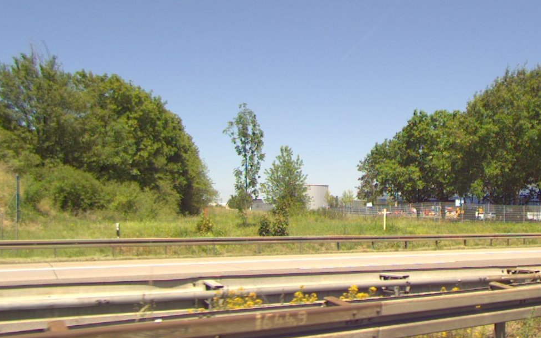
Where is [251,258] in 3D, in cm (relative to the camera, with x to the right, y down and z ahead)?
(-62, 302, 1937)

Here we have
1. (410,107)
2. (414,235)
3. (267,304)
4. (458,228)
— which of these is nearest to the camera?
(267,304)

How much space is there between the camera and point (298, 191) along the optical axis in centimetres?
5215

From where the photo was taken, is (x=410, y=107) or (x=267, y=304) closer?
(x=267, y=304)

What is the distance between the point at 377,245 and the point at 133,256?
11399mm

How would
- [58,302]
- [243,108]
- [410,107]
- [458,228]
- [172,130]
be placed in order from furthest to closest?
[410,107] > [172,130] > [458,228] > [243,108] > [58,302]

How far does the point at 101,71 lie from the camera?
161 feet

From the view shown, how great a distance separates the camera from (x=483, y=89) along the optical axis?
53.1 meters

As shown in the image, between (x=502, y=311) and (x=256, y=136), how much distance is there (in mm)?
27252

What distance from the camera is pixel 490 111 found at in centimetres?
5322

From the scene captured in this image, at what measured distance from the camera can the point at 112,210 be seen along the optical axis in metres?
35.8

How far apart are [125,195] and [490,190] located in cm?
4909

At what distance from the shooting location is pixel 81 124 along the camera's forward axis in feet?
129

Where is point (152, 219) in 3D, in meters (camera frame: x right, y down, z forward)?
(-6.81, 2.86, 33.13)

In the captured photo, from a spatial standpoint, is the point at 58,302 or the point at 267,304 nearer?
the point at 267,304

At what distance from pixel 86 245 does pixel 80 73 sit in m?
27.7

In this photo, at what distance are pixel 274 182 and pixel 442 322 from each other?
48344 millimetres

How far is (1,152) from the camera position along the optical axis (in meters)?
35.0

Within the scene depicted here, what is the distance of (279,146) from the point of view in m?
53.3

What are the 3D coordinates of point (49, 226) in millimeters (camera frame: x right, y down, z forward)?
(-10323, 2650, 27376)

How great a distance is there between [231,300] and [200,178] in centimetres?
7477

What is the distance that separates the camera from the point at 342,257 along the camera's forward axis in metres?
18.8

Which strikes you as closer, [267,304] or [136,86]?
[267,304]
